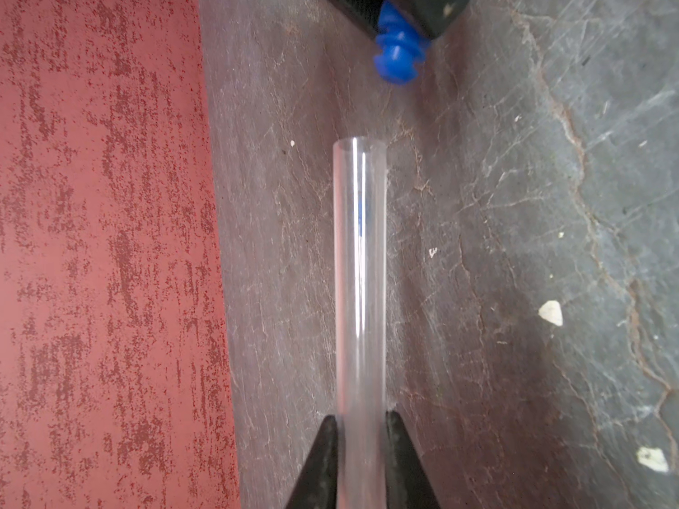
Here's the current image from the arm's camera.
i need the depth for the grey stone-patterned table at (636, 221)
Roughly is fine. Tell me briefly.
Depth: 90 mm.
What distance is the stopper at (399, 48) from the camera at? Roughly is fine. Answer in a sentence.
Its depth is about 85 mm.
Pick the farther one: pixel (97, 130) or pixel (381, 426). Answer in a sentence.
Pixel (97, 130), it's more distant.
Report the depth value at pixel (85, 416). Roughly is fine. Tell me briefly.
Estimated at 414 mm.
